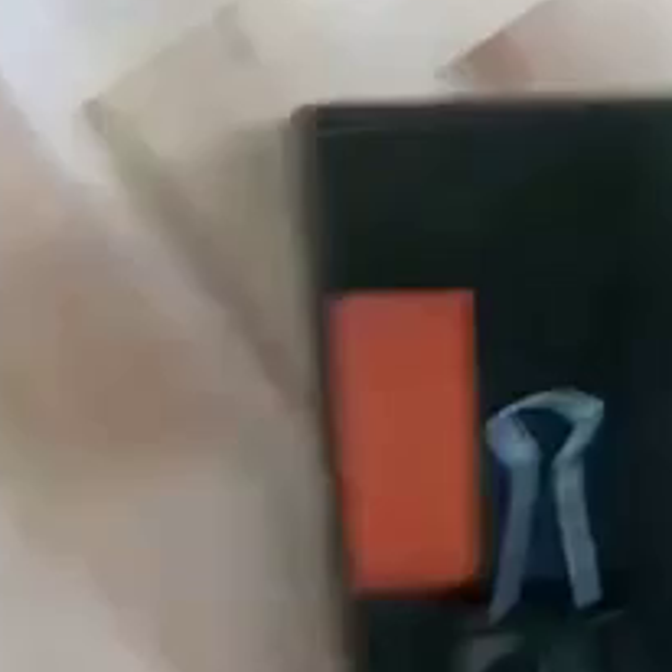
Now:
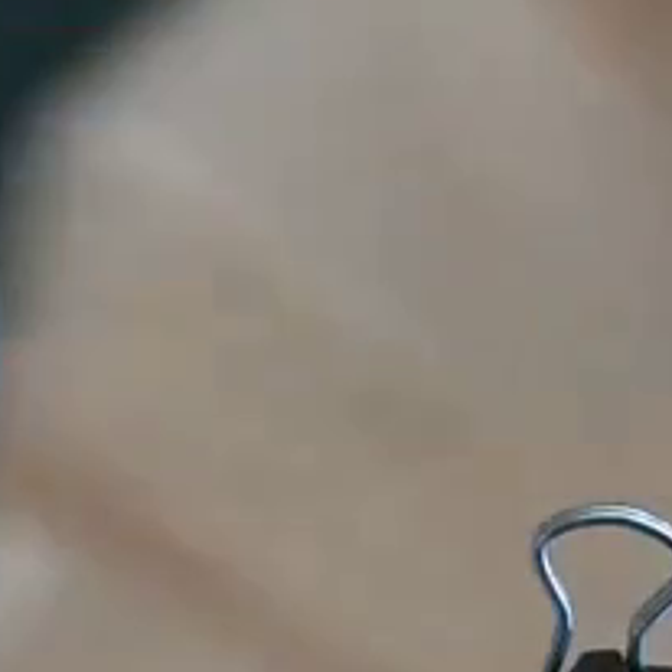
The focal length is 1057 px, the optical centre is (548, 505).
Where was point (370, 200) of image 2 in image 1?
out of view
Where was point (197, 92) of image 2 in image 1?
out of view
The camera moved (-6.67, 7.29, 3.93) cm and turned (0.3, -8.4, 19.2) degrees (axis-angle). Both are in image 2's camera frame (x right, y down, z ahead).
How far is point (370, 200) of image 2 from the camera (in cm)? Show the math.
Match in image 1: out of view, so can't triangulate
Estimated depth ≈ 12.5 cm
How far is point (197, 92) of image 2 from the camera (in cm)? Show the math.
Match in image 1: out of view, so can't triangulate
Estimated depth ≈ 11.8 cm
